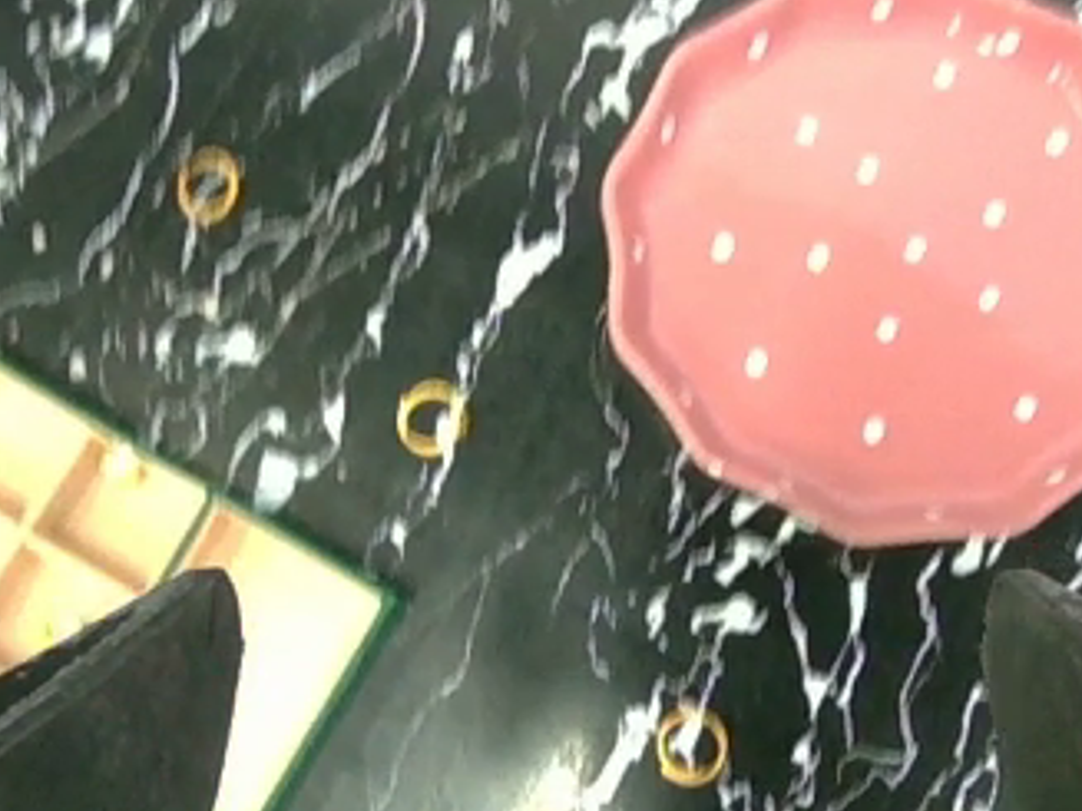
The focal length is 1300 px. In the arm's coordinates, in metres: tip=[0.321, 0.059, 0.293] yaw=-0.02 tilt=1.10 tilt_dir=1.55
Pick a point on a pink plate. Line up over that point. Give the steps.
Pink plate: pixel (908, 203)
Going straight down, the gripper lands at: (625, 680)
Error right in the picture ~ 0.097 m
Error up in the picture ~ 0.155 m
Picture right, in the arm's axes = (cos(yaw), sin(yaw)) = (cos(-0.02), sin(-0.02)) = (1.000, -0.020)
Picture up, in the arm's axes = (-sin(yaw), cos(yaw)) = (0.020, 1.000)
Move = error right * picture right + error up * picture up = 0.097 * (1.000, -0.020) + 0.155 * (0.020, 1.000) = (0.100, 0.153) m
Goal = tip + move = (0.321, 0.059) + (0.100, 0.153) = (0.421, 0.212) m
Length of the move = sqrt(0.100**2 + 0.153**2) = 0.183 m
Lined up before the move (within 0.02 m)? 0.183 >= 0.02, so no
